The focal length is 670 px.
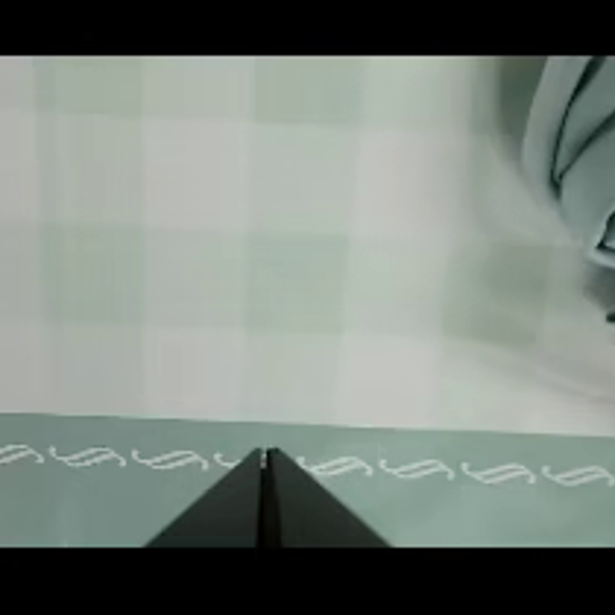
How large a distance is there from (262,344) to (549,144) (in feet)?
0.433

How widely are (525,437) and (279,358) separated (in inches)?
4.58

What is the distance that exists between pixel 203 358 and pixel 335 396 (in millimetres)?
59

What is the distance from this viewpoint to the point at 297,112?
0.839ft

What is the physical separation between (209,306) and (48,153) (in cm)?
8.5

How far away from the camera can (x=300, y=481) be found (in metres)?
0.165

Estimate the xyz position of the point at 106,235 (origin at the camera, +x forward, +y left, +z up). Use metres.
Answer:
(0.262, 0.079, 0.028)

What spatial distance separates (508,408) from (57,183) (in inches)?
8.28

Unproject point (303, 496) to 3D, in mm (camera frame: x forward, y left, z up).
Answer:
(156, 1, -44)

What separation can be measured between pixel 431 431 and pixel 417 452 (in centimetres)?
1.2

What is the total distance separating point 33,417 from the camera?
0.280 metres

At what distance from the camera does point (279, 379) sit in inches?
11.23

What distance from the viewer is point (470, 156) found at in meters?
0.267

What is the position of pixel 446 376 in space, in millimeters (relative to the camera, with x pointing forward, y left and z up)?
(292, -59, -30)

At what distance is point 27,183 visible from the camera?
25.3 centimetres

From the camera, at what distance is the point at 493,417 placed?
0.300m

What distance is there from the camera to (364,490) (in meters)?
0.306

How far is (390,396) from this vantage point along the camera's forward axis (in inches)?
11.52
